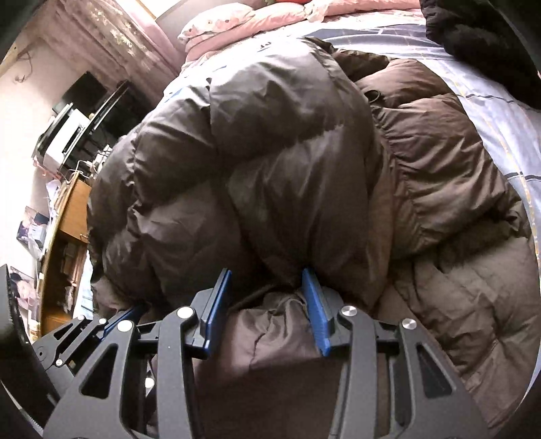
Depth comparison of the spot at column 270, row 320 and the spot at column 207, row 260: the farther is the spot at column 207, row 260.
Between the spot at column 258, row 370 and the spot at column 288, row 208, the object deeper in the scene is the spot at column 288, row 208.
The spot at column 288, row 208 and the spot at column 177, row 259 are 8.0 centimeters apart.
